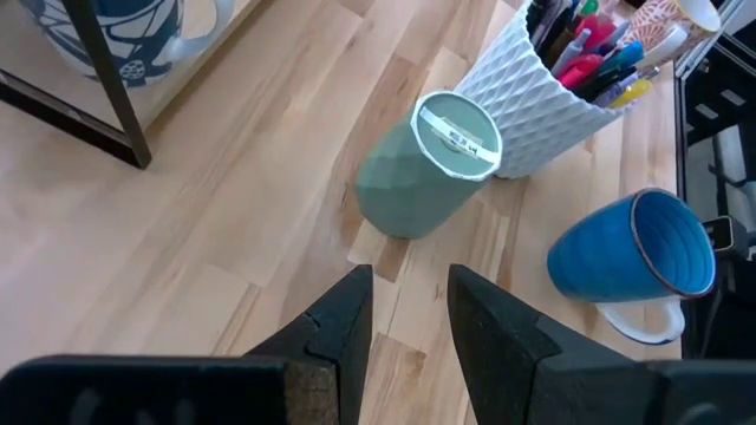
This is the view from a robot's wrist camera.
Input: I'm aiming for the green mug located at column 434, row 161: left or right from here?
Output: right
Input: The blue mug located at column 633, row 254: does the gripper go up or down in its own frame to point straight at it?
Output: down
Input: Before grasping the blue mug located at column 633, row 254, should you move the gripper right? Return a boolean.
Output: true
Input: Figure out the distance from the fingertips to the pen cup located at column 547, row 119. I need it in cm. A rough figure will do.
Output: approx. 25 cm
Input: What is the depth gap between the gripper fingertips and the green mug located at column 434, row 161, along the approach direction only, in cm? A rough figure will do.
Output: approx. 14 cm
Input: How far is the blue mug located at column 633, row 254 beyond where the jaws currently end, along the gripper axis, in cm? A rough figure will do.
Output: approx. 16 cm
